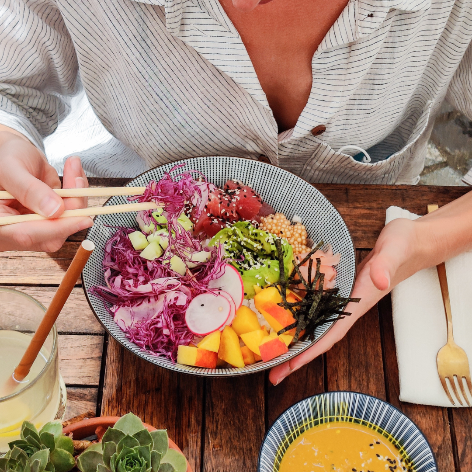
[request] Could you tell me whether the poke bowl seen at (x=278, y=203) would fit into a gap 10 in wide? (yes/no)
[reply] yes
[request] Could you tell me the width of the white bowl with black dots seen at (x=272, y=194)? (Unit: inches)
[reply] about 8.6 in
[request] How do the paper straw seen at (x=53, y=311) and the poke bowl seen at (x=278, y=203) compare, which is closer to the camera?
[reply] the paper straw
